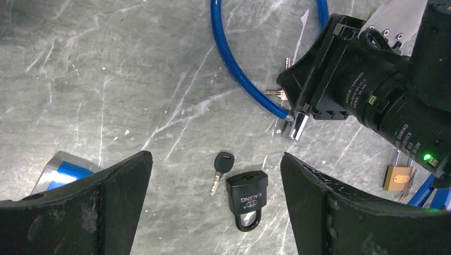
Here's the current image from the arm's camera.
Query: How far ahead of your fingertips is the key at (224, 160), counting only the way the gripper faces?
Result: Around 80 millimetres forward.
